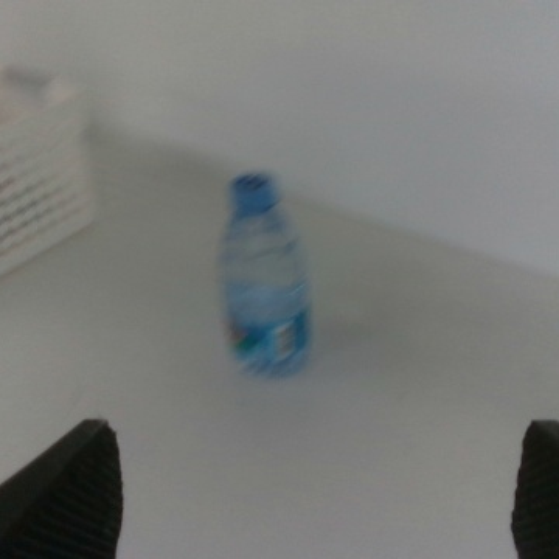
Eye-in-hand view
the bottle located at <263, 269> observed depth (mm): 486
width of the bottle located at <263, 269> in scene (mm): 60
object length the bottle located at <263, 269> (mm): 152
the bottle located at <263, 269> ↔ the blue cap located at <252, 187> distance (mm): 57
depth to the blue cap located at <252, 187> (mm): 473
